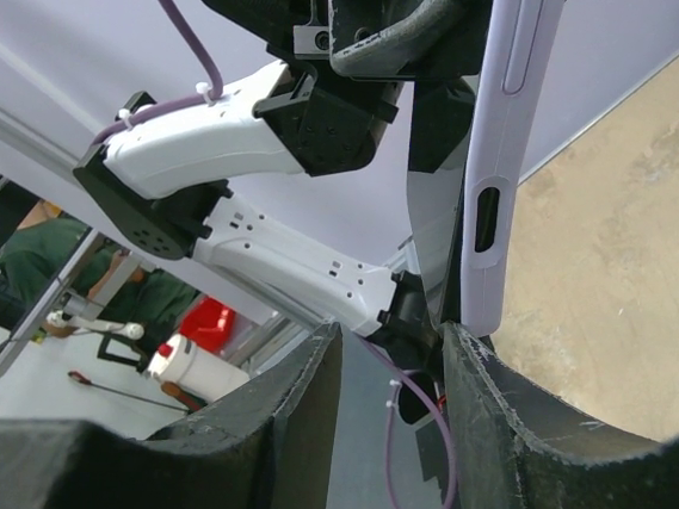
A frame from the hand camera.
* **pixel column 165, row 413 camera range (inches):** 123.8
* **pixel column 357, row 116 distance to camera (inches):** 11.0
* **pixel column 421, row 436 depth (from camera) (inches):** 23.2
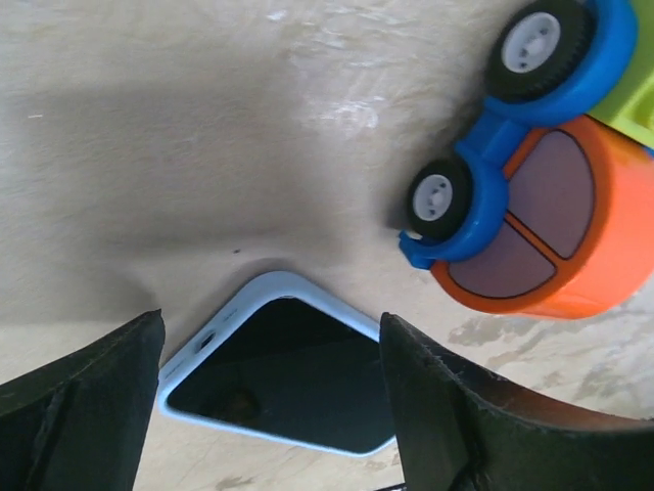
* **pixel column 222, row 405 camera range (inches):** 6.8
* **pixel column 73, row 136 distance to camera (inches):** 4.0
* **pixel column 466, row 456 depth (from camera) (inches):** 3.1
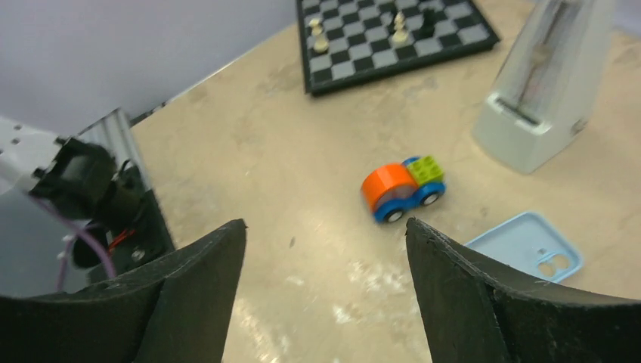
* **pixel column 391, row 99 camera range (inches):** 20.3
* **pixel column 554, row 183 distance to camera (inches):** 15.0
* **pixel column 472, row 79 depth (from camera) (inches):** 19.5
